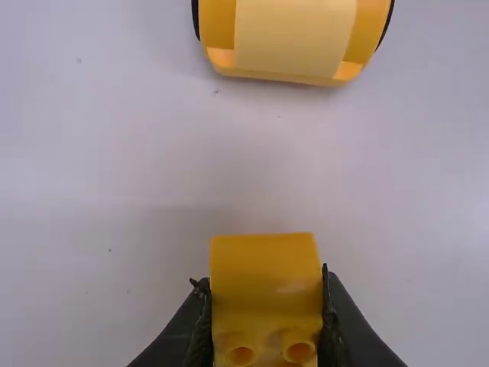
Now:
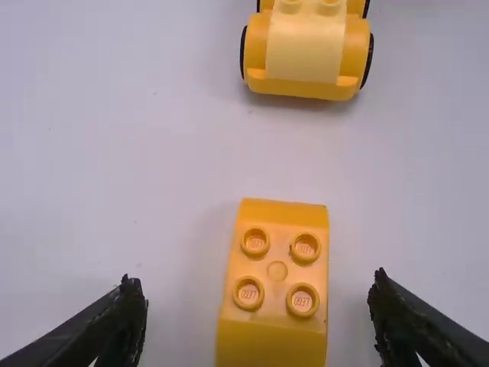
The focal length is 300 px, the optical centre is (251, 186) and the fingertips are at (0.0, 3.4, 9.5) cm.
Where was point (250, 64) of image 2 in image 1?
[211, 44]
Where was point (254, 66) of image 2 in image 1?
[216, 47]
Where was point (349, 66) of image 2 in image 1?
[357, 47]
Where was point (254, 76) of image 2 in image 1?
[216, 63]
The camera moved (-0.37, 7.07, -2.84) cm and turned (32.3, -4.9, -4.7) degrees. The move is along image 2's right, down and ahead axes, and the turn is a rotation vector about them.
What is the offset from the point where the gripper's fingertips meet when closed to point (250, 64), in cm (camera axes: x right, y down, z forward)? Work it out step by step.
In image 1: (211, 44)
Lens distortion: small
Without the rotation = (211, 44) rotated by (-32.3, 4.9, 4.7) degrees = (244, 221)
Disparity in y = 221 − 64 = 157 px
Pixels from centre = 221 − 186 = 35 px
Depth = (focal length × move down − pixels from centre × move ahead) / disparity = (300 × 7.07 − 35 × (-2.84)) / 157 = (2121 − (-99.4)) / 157 = 2220.4 / 157 = 14.1 cm
Right of the camera = (x − centre x) × depth / focal length = (250 − 251) × 14.1 / 300 = 0.0 cm
Down from the camera = (y − centre y) × depth / focal length = (64 − 186) × 14.1 / 300 = -5.7 cm
Offset = (right, down, depth) − fingertips = (0.0, -5.7, 14.1) − (0.0, 3.4, 9.5) = (0.0, -9.1, 4.6) cm
Between the fingers? no
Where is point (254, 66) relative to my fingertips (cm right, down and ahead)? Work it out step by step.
In image 1: (216, 47)
Lens distortion: small
Without the rotation = (216, 47) rotated by (-32.3, 4.9, 4.7) degrees = (248, 224)
Disparity in y = 224 − 66 = 158 px
Pixels from centre = 224 − 186 = 38 px
Depth = (focal length × move down − pixels from centre × move ahead) / disparity = (300 × 7.07 − 38 × (-2.84)) / 158 = (2121 − (-107.92)) / 158 = 2228.92 / 158 = 14.1 cm
Right of the camera = (x − centre x) × depth / focal length = (254 − 251) × 14.1 / 300 = 0.1 cm
Down from the camera = (y − centre y) × depth / focal length = (66 − 186) × 14.1 / 300 = -5.6 cm
Offset = (right, down, depth) − fingertips = (0.1, -5.6, 14.1) − (0.0, 3.4, 9.5) = (0.1, -9.0, 4.6) cm
Between the fingers? no
